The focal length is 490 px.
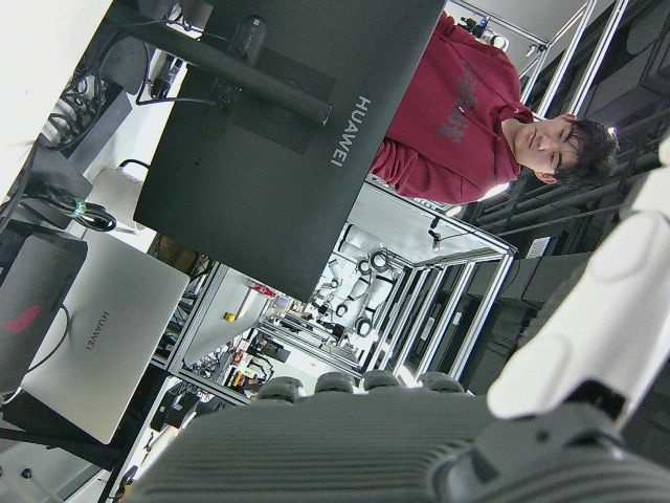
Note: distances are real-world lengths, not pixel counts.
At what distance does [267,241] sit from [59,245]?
1.002 feet

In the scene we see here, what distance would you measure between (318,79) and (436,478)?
70.0 centimetres

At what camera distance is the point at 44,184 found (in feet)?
2.06

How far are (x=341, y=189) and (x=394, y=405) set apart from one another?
633 millimetres

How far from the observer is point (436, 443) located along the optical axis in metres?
0.10

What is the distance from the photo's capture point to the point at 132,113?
0.84 meters

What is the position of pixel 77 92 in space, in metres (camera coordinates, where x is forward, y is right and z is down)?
(0.659, -0.352, -0.220)

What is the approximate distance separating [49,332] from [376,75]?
70.7 cm

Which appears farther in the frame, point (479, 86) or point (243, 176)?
point (479, 86)

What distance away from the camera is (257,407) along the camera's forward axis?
11.4cm

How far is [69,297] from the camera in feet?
2.84

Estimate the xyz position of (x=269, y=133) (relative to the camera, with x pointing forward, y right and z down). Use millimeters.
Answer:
(733, -101, -182)

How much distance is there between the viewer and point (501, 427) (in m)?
0.09

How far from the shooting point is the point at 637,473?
7.8 centimetres

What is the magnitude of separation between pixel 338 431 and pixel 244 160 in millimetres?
677

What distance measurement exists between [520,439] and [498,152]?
59.92 inches

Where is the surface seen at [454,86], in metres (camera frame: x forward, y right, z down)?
(1.398, 0.339, -0.483)

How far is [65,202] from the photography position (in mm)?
653

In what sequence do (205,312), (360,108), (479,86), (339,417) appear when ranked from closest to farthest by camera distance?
(339,417)
(360,108)
(479,86)
(205,312)

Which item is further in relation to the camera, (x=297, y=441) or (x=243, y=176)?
(x=243, y=176)

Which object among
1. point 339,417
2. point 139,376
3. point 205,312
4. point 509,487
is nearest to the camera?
point 509,487

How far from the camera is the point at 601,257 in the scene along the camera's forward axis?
10.2cm
